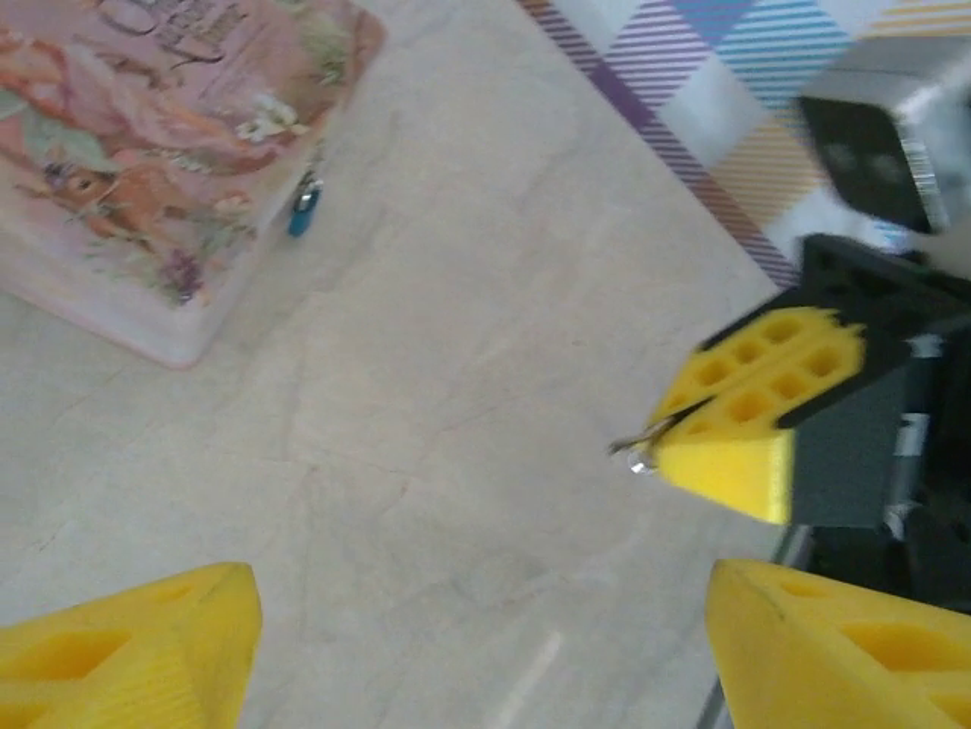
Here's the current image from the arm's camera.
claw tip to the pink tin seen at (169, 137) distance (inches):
11.2
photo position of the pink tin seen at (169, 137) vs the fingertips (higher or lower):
higher
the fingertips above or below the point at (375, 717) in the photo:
above
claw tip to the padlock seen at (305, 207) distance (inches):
12.2
